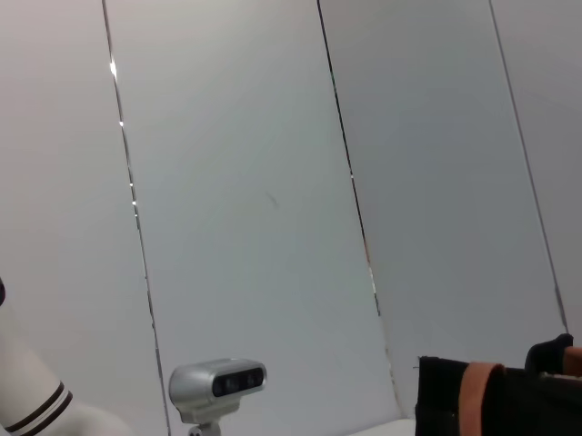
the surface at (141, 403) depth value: 84.1 centimetres
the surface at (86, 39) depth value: 87.1 centimetres
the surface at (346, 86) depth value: 99.3 centimetres
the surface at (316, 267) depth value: 95.8 centimetres
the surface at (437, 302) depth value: 87.3 centimetres
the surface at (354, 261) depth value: 98.1 centimetres
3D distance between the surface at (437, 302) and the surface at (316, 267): 21.3 centimetres
